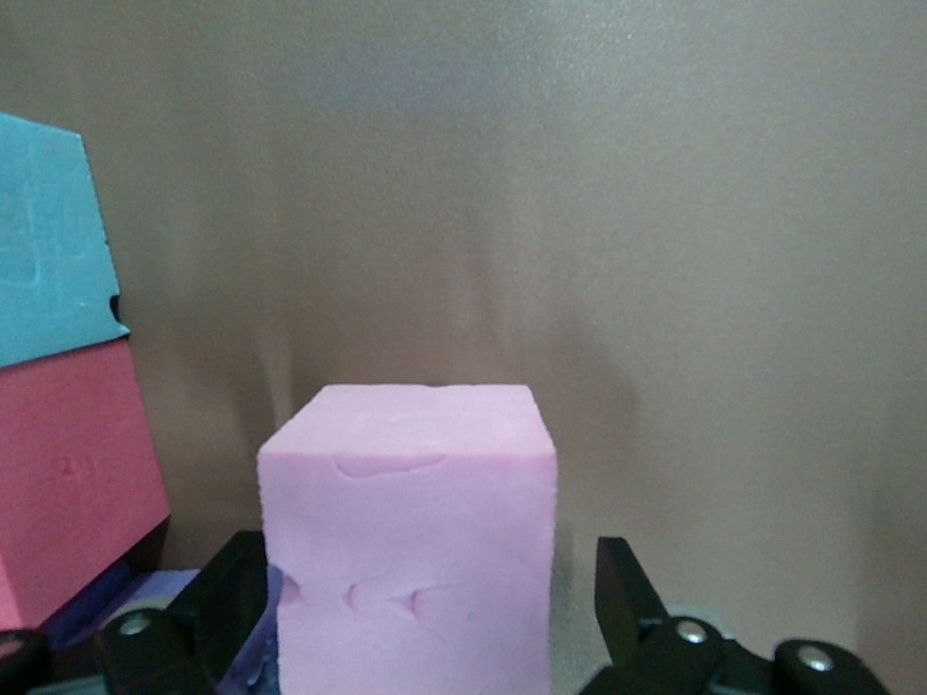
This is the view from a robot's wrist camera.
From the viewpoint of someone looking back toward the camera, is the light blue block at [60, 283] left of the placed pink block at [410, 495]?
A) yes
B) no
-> B
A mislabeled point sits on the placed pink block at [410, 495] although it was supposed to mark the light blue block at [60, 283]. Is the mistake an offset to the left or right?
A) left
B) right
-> B
